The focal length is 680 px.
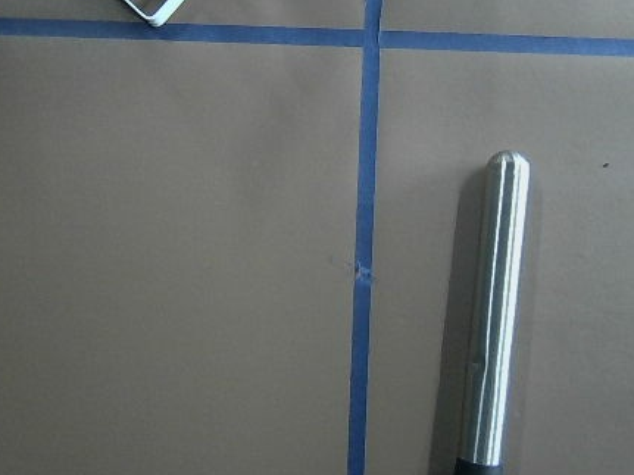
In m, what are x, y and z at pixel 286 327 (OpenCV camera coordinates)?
(-0.018, 0.051, 0.390)

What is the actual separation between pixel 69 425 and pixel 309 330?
0.148 metres

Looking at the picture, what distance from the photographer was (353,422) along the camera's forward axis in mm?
389

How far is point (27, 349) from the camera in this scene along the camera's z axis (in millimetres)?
392

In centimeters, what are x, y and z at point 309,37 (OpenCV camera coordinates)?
(-0.4, -11.3, 39.0)

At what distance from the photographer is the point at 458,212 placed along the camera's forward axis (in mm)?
388

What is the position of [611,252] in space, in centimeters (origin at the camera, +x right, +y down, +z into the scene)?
(16.8, 0.8, 38.7)

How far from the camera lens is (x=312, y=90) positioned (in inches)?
15.35

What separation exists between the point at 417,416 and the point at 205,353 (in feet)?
0.416

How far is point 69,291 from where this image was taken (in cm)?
39.2

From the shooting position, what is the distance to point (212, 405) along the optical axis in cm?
39.0

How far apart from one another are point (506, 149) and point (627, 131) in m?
0.069

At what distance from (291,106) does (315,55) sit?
0.104ft

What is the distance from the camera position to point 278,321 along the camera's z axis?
1.280 feet

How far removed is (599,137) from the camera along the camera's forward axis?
0.387 meters

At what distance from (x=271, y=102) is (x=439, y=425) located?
208mm

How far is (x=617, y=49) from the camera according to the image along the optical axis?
0.387 metres

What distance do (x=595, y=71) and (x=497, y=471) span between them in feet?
0.757
